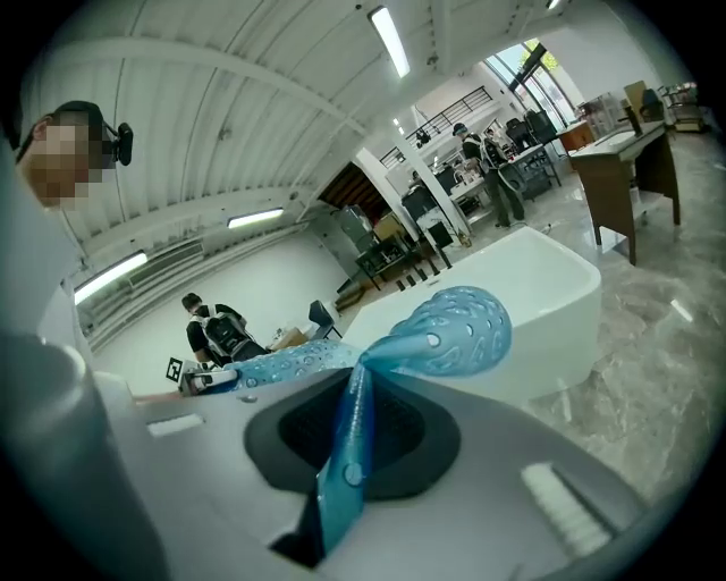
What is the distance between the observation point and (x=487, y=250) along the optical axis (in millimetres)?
967

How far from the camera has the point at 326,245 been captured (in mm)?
5506

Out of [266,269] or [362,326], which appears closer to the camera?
[362,326]

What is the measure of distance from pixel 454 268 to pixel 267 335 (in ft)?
11.58

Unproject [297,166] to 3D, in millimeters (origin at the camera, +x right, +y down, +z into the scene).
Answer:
(-1098, -2144, 2608)

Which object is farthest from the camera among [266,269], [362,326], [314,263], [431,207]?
[314,263]

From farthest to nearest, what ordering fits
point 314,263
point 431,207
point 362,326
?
1. point 314,263
2. point 431,207
3. point 362,326

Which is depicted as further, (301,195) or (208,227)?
(301,195)

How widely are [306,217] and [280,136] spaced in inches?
112.13

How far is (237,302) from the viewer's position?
3.06 m

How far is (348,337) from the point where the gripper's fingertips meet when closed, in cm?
125.1

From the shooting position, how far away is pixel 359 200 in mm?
4561

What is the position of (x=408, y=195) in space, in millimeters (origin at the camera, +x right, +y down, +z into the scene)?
(1015, -1858, 3215)

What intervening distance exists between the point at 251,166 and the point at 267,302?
105.79 inches

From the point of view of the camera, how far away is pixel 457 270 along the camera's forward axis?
3.415 feet

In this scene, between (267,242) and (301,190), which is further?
(267,242)

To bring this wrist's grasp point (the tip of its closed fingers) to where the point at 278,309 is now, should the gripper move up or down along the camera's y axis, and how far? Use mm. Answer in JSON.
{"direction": "down", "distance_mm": 466}

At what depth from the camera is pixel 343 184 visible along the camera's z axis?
4.00 meters

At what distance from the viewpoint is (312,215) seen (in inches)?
183.99

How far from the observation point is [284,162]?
2276 mm

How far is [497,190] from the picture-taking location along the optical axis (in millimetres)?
1870

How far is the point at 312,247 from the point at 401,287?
436.8 cm

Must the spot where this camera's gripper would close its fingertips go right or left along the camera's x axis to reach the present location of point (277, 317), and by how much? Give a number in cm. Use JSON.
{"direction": "left", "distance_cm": 181.1}

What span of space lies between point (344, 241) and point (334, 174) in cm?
229.3

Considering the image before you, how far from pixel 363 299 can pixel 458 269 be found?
3009 mm

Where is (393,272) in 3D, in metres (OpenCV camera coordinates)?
(0.761, -0.304, 3.834)

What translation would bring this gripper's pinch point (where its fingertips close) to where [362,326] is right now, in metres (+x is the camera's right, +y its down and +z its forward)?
(0.030, 0.261, 1.219)
